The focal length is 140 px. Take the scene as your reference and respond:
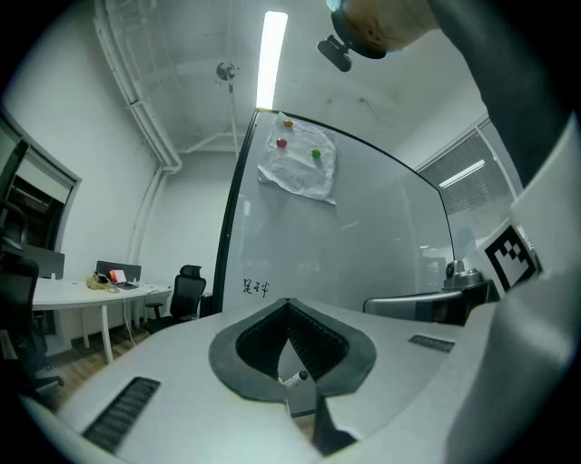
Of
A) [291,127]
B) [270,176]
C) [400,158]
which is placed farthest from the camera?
[400,158]

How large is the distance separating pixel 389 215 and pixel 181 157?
3470mm

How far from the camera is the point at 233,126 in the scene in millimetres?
1856

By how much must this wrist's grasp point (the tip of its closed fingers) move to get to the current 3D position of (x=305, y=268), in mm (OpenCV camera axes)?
(27, 24, 167)

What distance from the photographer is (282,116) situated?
0.380m

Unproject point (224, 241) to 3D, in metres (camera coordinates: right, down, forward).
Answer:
(-0.123, 0.019, 0.249)

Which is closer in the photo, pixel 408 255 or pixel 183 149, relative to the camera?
pixel 408 255

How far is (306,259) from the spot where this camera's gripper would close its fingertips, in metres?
0.174

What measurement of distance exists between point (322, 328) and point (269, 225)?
0.765 ft

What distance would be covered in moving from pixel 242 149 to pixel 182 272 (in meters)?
1.907

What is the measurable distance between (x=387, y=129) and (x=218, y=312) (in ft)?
10.656

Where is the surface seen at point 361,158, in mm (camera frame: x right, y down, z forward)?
(266, -268, 430)

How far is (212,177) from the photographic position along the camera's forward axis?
7.372 ft

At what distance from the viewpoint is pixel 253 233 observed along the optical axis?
268mm

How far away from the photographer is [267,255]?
0.865ft

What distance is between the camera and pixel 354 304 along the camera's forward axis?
28.5 cm

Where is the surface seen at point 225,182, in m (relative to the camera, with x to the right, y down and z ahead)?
(-1.135, -0.885, 2.268)

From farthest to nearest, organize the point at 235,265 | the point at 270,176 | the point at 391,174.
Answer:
the point at 391,174, the point at 270,176, the point at 235,265

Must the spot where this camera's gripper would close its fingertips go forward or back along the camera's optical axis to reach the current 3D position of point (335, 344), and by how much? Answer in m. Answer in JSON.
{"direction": "back", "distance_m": 0.056}

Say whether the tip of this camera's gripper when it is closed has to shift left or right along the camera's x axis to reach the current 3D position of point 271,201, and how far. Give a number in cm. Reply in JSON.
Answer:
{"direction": "left", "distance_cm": 4.5}

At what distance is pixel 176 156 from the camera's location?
6.262ft

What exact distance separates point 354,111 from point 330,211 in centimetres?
278.1

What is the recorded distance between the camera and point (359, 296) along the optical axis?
293 millimetres

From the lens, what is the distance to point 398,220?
1.325 ft

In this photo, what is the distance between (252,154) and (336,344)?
38.1cm

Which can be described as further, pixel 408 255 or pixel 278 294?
pixel 408 255
